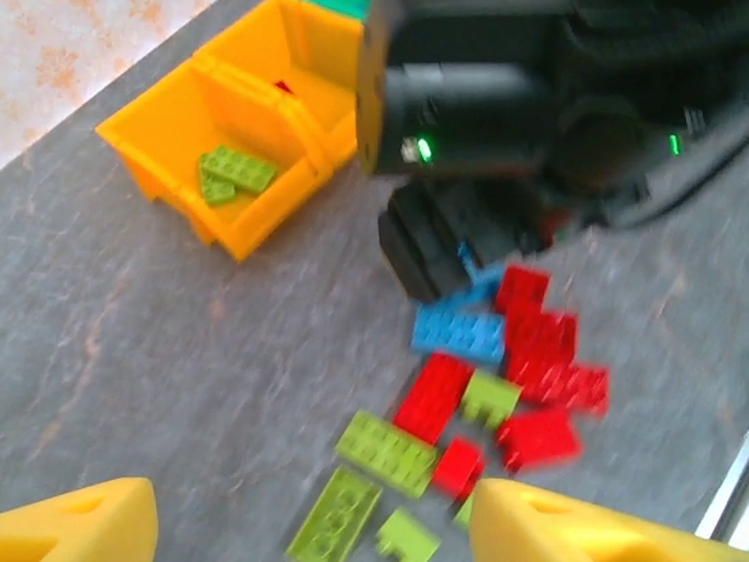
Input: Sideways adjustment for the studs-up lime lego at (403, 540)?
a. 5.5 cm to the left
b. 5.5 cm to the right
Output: b
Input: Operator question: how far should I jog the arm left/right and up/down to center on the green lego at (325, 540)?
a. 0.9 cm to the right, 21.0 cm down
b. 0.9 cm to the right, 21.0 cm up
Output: a
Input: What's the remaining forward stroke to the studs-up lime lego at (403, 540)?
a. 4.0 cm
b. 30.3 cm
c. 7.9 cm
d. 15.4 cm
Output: d
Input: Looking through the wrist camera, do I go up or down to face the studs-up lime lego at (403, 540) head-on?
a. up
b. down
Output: b
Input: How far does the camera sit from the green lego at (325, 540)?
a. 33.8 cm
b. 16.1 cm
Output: a
